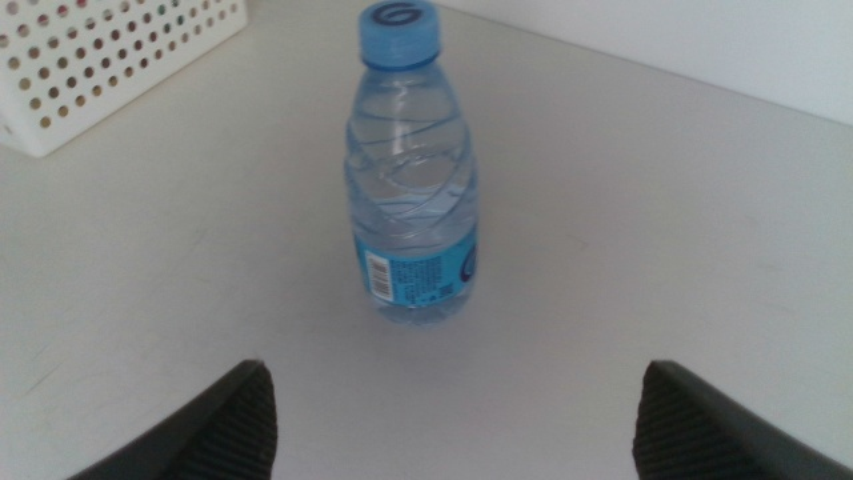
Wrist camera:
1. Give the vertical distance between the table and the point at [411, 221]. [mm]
82 millimeters
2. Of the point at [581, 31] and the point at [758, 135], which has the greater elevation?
the point at [581, 31]
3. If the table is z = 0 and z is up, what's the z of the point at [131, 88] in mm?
16 millimeters
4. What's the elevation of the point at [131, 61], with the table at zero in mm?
36 millimeters
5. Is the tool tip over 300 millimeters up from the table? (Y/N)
N
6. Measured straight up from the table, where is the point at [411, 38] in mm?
162 millimeters
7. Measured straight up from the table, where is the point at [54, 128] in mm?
21 millimeters
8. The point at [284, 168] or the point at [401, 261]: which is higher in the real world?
the point at [401, 261]
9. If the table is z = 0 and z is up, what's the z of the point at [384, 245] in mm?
69 millimeters
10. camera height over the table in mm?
267 millimeters
